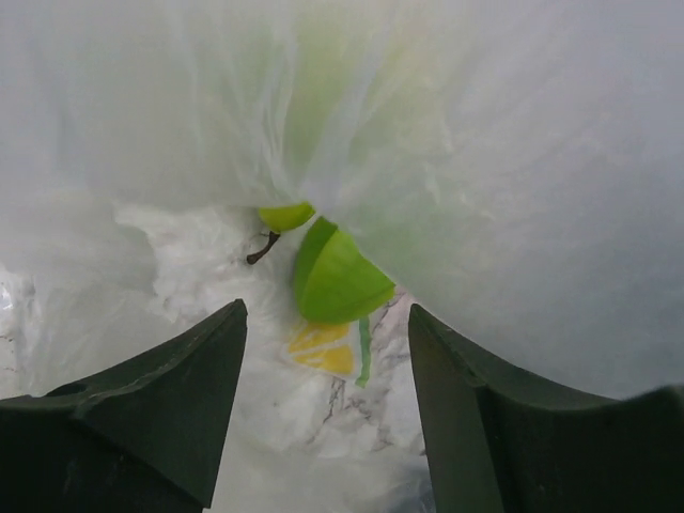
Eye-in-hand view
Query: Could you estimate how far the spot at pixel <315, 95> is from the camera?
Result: 22 cm
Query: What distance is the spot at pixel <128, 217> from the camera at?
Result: 18 cm
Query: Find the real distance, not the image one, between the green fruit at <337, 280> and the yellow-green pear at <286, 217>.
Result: 4 cm
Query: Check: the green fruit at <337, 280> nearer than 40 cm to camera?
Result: yes
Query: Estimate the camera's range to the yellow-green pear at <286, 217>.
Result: 20 cm
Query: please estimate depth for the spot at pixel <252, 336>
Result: 20 cm
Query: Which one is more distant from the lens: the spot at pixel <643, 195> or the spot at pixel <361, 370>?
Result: the spot at pixel <643, 195>
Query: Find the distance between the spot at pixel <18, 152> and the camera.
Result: 16 cm
